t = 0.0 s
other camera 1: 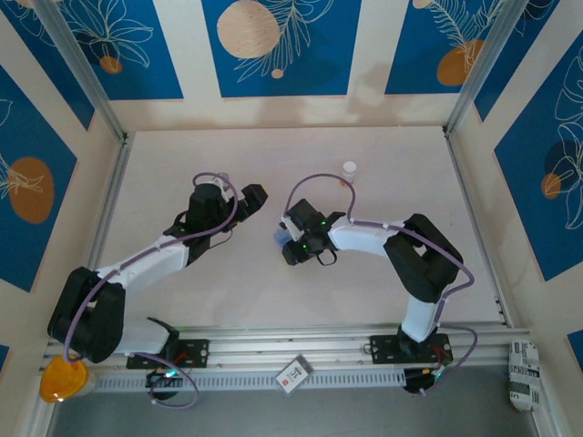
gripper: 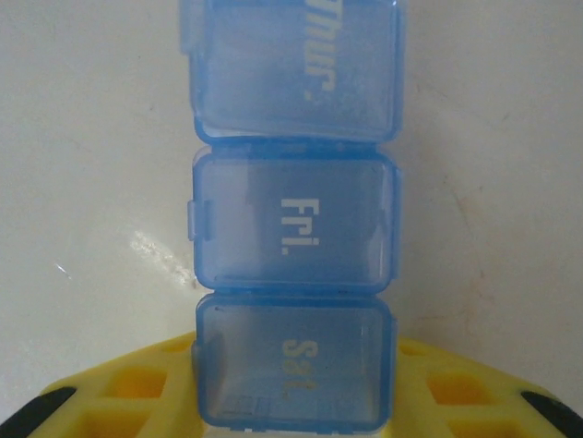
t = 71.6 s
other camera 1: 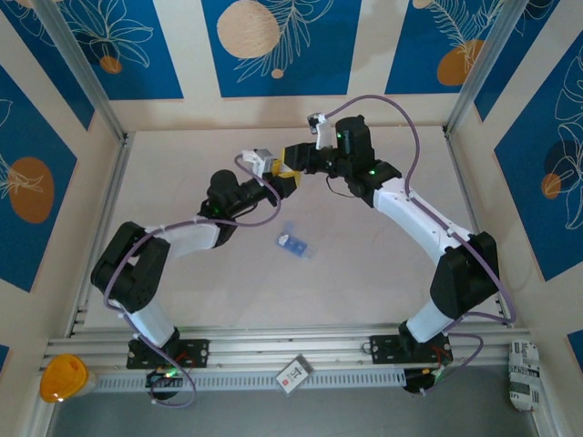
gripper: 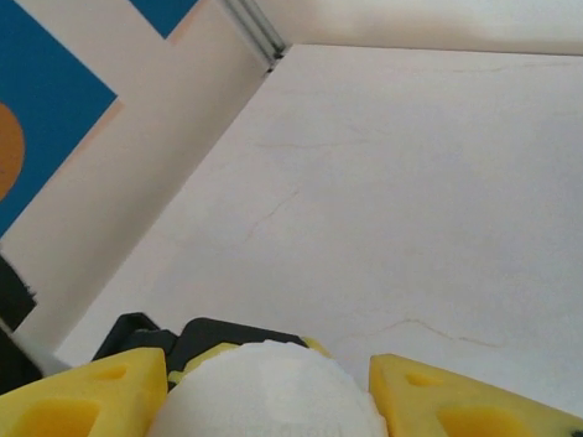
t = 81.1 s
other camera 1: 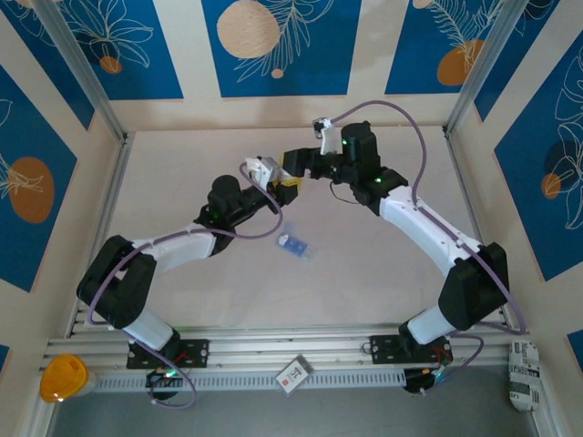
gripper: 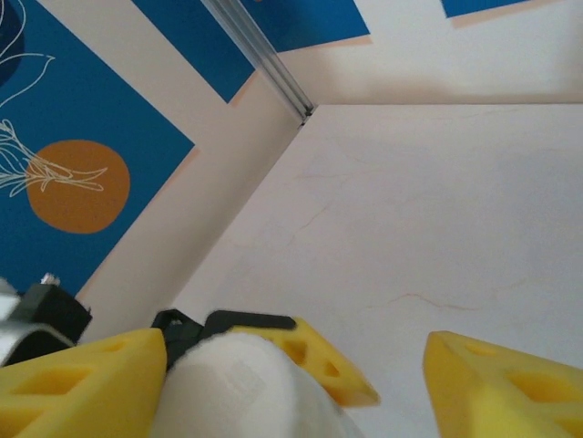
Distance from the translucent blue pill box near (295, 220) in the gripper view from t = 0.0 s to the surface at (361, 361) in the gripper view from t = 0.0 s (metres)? Around 0.030m.
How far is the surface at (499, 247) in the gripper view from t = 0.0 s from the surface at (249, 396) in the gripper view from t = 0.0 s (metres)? Around 0.065m.
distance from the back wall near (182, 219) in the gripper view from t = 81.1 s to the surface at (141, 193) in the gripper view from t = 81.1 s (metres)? Around 0.099m.
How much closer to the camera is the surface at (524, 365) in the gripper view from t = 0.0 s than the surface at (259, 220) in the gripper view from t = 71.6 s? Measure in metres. 0.478m.
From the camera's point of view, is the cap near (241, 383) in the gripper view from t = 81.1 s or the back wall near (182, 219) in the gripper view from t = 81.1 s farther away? The back wall.
